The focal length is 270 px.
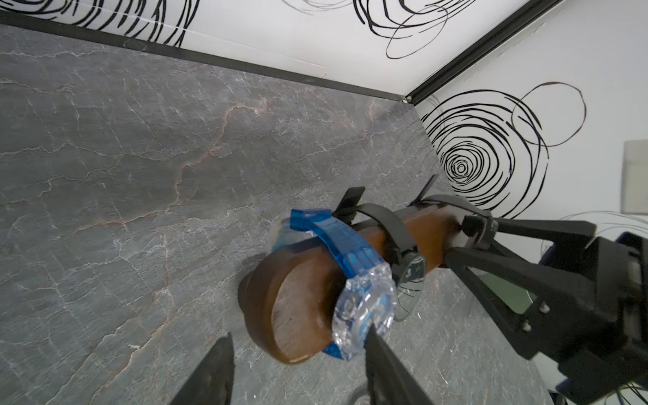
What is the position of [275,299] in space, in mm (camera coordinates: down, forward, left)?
(37, 110, 20)

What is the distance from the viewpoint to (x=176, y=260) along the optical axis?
228mm

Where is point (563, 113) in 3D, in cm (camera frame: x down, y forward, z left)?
(-17.2, 60.2, -48.4)

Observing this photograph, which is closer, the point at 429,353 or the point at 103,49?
the point at 103,49

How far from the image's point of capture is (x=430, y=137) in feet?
2.56

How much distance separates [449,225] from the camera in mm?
232

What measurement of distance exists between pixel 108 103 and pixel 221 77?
0.449 feet

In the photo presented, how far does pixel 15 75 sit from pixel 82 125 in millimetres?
56

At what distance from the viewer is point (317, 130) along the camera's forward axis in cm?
42.6

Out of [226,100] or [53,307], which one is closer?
[53,307]

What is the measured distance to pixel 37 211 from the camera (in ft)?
0.58

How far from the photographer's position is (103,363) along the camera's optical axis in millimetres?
176

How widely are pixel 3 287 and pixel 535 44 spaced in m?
0.87

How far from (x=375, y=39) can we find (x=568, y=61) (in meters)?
0.40

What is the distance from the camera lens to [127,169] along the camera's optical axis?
224 millimetres

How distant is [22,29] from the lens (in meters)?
0.20

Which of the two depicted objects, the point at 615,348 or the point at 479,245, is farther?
the point at 479,245

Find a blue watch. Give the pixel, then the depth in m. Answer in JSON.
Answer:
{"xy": [364, 314], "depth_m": 0.123}
